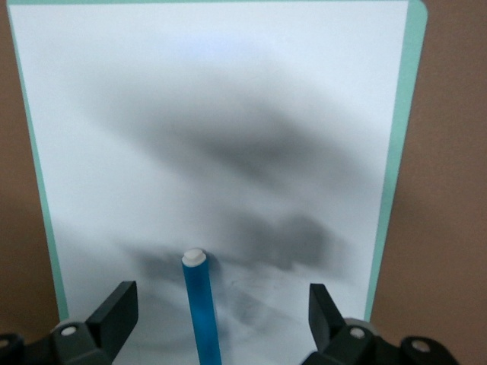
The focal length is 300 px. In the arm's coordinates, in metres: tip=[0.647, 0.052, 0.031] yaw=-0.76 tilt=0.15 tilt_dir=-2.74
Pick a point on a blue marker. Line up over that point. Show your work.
Blue marker: pixel (200, 304)
Where the gripper would land: (231, 262)
Gap right in the image ≈ -0.019 m
Gap up in the image ≈ -0.022 m
Image right, in the arm's axes = (cos(yaw), sin(yaw)) = (cos(-0.76), sin(-0.76)) = (0.725, -0.689)
Image up, in the arm's axes = (-sin(yaw), cos(yaw)) = (0.689, 0.725)
Move = gap right × image right + gap up × image up = -0.019 × (0.725, -0.689) + (-0.022) × (0.689, 0.725) = (-0.029, -0.003) m
New position = tip + move = (0.647, 0.052) + (-0.029, -0.003) = (0.618, 0.049) m
Length of the move = √((-0.029)² + (-0.003)²) = 0.029 m
Lined up already (within 0.02 m)? 0.029 ≥ 0.02, so no
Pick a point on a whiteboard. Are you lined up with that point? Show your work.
Whiteboard: pixel (228, 152)
Where the gripper would land: (231, 262)
Gap right in the image ≈ 0.000 m
Gap up in the image ≈ 0.074 m
Image right, in the arm's axes = (cos(yaw), sin(yaw)) = (cos(-0.76), sin(-0.76)) = (0.725, -0.689)
Image up, in the arm's axes = (-sin(yaw), cos(yaw)) = (0.689, 0.725)
Move = gap right × image right + gap up × image up = 0.000 × (0.725, -0.689) + 0.074 × (0.689, 0.725) = (0.051, 0.054) m
New position = tip + move = (0.647, 0.052) + (0.051, 0.054) = (0.698, 0.106) m
Length of the move = √(0.051² + 0.054²) = 0.074 m
Lined up (within 0.02 m)? 0.074 ≥ 0.02, so no
